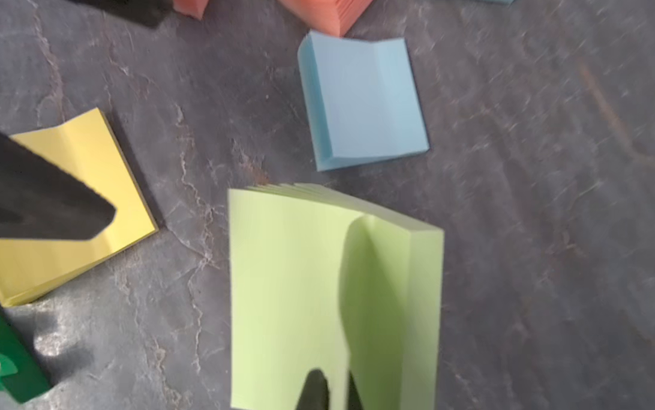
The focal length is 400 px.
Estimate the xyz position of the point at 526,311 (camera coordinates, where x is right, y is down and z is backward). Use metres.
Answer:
(0.134, 0.065, -0.279)

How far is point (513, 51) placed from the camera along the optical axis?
0.31m

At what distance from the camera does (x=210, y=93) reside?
0.26 metres

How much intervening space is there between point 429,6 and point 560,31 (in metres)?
0.11

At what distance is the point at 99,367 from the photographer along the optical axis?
22.8cm

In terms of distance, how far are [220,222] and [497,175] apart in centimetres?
19.4

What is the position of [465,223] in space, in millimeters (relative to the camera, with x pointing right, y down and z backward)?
(95, 10, -280)

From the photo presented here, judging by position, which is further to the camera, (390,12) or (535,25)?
(535,25)

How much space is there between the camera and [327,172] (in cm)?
26.7

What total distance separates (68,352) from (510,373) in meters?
0.26

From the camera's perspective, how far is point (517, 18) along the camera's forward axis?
1.020 ft

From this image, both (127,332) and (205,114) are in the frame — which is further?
(205,114)

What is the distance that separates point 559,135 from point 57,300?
0.35 metres

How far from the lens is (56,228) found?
8.2 cm

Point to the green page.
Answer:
(393, 346)

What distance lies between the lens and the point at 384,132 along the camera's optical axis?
26.3 cm

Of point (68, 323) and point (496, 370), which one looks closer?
point (68, 323)

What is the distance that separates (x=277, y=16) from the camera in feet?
0.90
